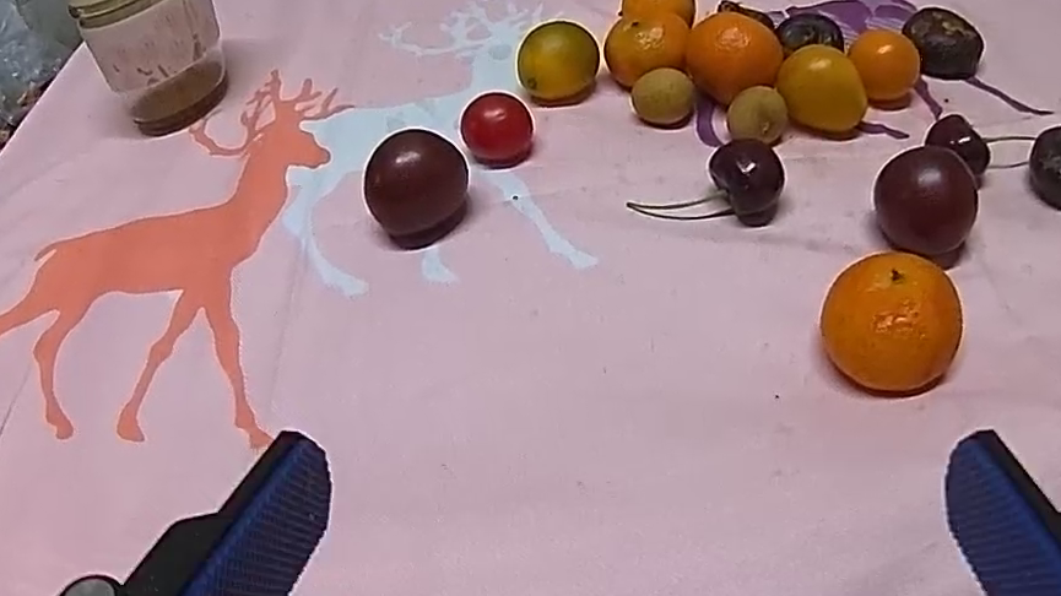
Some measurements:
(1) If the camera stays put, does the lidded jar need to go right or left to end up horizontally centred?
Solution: Right.
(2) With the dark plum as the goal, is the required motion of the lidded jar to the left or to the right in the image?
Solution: Right.
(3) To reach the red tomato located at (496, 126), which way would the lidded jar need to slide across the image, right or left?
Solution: Right.
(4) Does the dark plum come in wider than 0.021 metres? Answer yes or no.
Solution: Yes.
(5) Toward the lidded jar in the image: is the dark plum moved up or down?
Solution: Up.
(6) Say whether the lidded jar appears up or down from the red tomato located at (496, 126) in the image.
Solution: Up.
